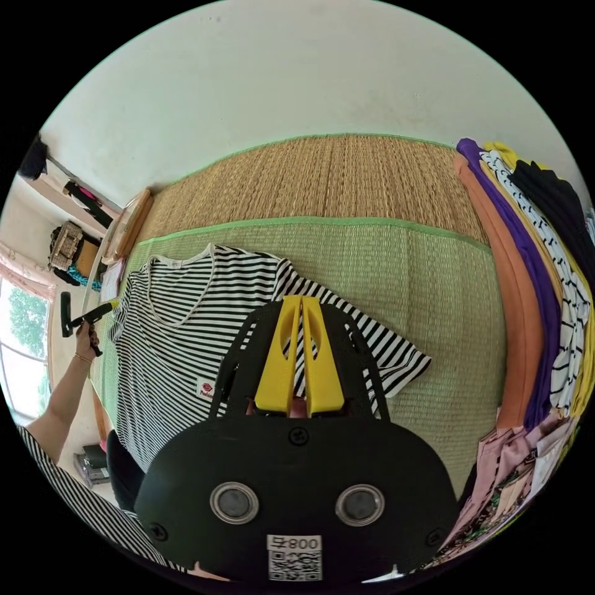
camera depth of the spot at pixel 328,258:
26 cm
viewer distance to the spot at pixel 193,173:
50 cm
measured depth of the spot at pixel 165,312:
34 cm
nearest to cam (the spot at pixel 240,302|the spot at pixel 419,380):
The spot at pixel 419,380
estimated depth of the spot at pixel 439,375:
17 cm
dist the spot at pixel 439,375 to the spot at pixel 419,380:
3 cm
